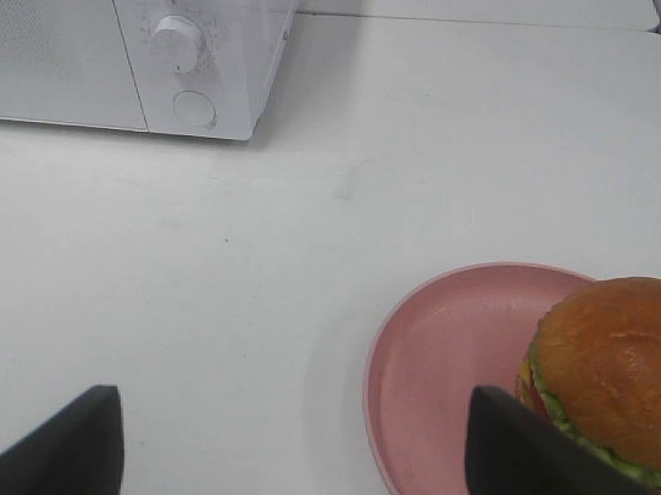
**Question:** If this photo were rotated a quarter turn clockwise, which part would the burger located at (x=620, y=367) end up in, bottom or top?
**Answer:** Bottom.

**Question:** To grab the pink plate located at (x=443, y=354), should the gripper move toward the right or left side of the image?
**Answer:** Right.

